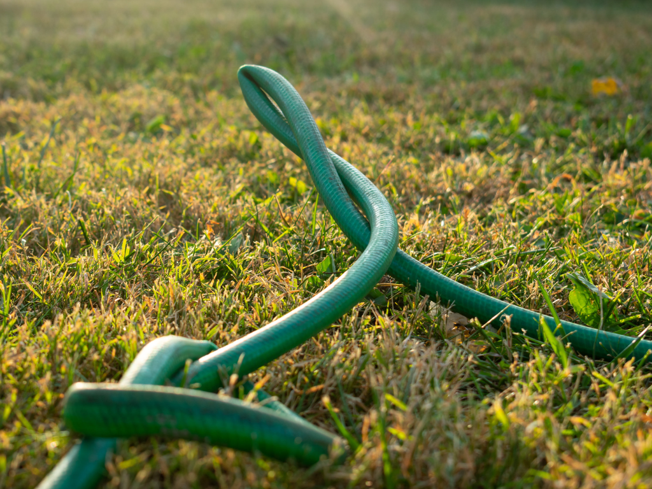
What's the distance to the broad green leaf @ <591, 304> from the camera position? Answer in cm. Number only. Answer: 43.0
